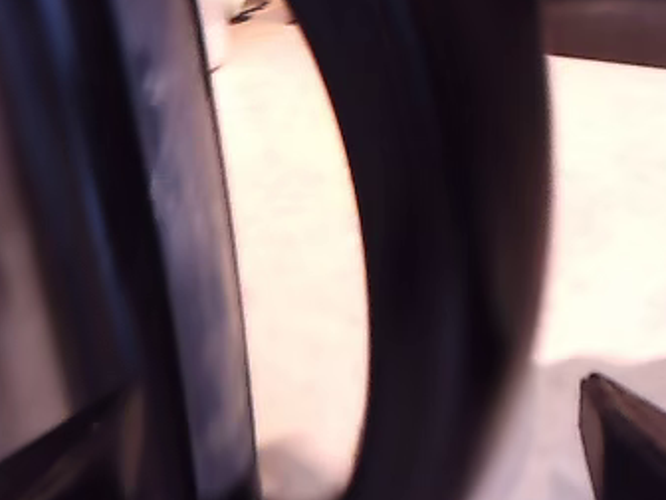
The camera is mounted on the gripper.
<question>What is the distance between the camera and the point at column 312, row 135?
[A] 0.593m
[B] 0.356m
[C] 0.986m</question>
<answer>A</answer>
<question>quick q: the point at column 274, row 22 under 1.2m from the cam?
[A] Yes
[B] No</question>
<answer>A</answer>
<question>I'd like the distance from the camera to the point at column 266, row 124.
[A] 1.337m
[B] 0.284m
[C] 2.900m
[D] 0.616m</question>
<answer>D</answer>
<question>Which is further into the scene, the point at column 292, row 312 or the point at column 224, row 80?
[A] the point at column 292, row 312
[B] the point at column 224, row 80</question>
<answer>B</answer>
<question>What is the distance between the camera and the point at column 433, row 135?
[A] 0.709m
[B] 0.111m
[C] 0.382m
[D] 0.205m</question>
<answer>B</answer>
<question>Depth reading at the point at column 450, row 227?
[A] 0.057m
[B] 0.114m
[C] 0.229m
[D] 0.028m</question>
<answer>B</answer>
